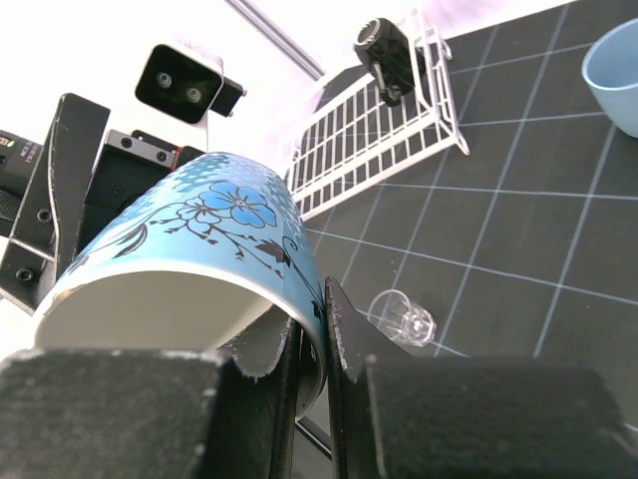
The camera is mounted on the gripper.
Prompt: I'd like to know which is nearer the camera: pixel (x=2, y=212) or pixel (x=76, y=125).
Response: Pixel (x=76, y=125)

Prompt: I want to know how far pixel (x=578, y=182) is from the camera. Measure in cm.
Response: Around 44.4 cm

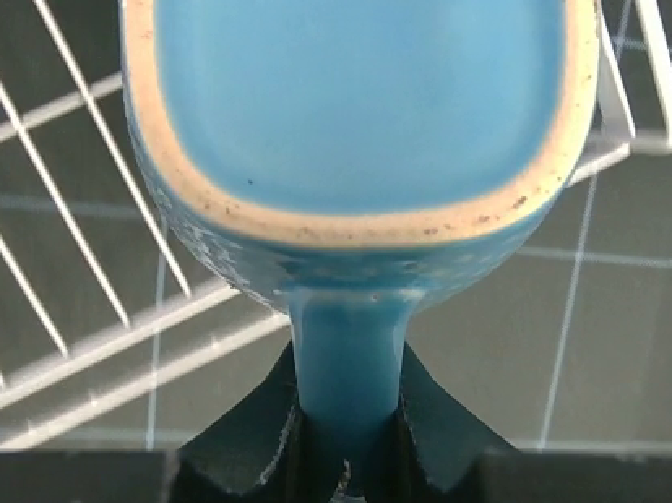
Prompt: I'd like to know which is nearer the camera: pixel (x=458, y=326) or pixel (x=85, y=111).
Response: Pixel (x=85, y=111)

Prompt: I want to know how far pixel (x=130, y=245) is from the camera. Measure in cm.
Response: Around 29.2 cm

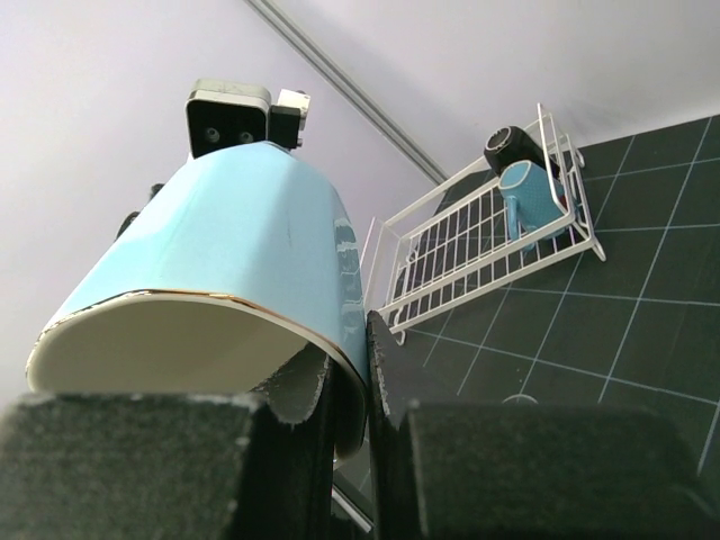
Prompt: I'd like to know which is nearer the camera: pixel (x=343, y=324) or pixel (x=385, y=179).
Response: Pixel (x=343, y=324)

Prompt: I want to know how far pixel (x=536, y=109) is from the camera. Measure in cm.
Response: Around 78.0 cm

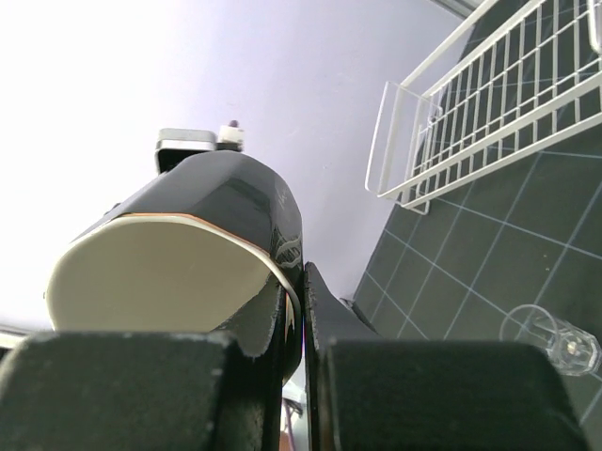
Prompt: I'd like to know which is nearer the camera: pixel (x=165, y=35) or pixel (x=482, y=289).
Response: Pixel (x=482, y=289)

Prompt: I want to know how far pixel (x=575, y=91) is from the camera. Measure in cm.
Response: Around 35.9 cm

